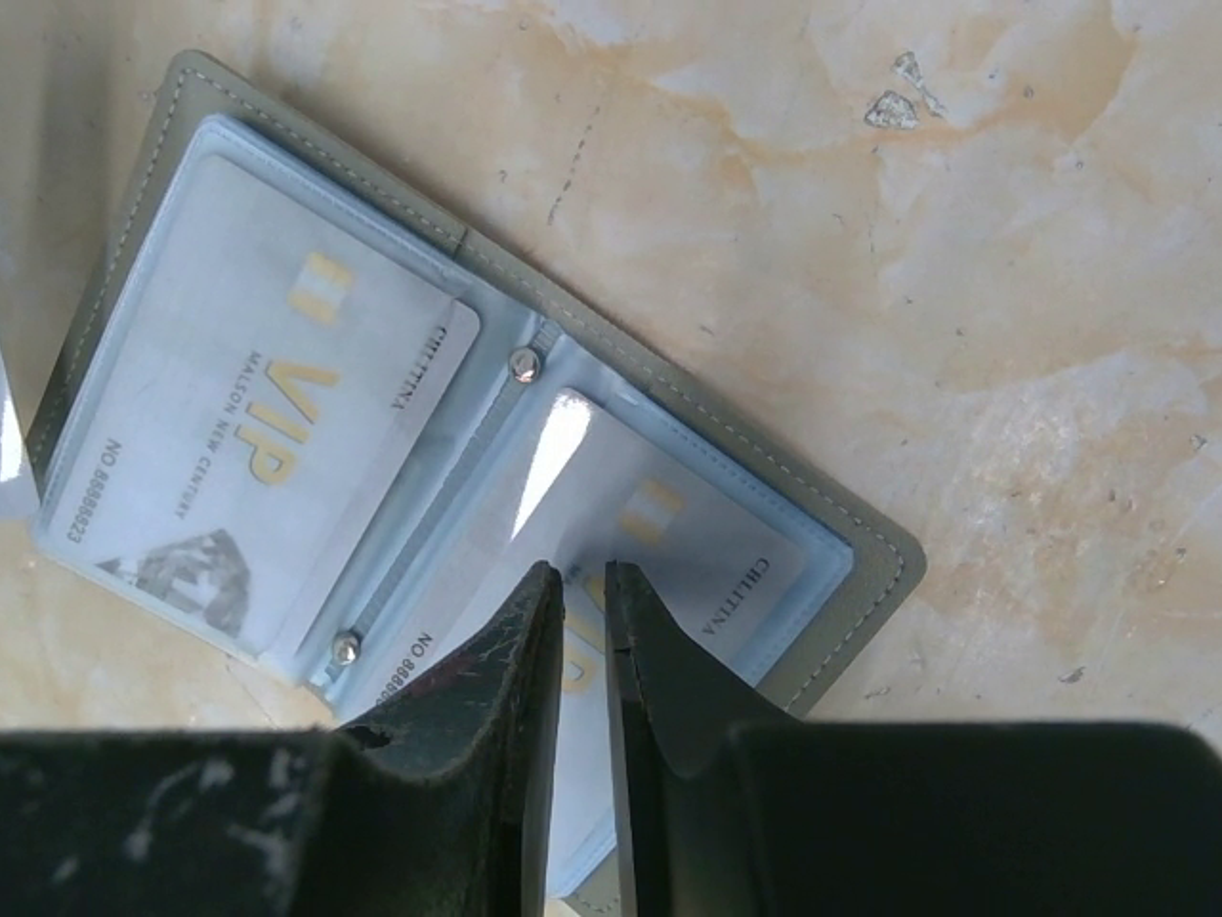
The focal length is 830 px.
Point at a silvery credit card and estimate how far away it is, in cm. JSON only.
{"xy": [277, 363], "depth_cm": 15.0}
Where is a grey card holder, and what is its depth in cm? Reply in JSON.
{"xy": [554, 449], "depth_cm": 15.4}
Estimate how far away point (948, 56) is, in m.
0.130
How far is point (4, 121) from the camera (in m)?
0.174
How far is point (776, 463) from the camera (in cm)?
14.8
